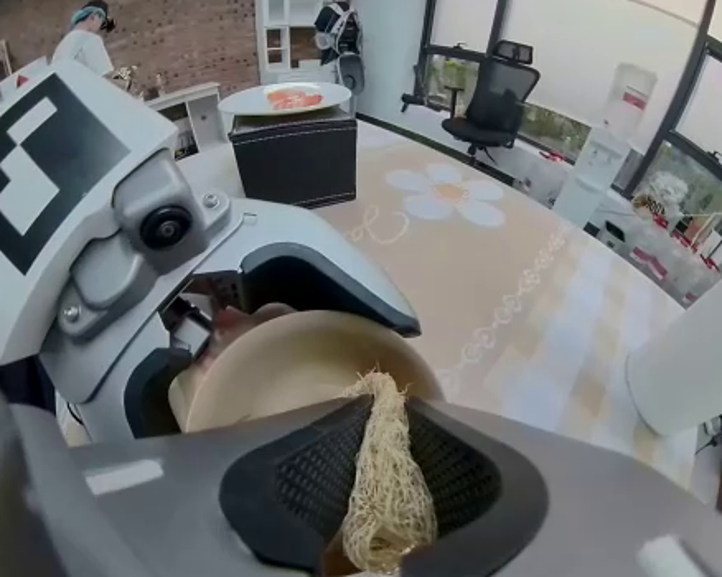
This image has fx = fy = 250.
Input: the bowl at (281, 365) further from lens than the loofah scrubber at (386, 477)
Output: yes
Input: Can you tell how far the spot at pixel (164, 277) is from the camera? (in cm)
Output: The depth is 8.8 centimeters.
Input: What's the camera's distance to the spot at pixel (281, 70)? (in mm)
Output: About 2245 millimeters from the camera.
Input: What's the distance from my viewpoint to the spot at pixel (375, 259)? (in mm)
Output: 233 millimeters from the camera.
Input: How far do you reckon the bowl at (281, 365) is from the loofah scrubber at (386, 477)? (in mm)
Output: 84 millimeters or so.
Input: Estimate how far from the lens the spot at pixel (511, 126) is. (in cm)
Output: 156.3 centimeters from the camera.
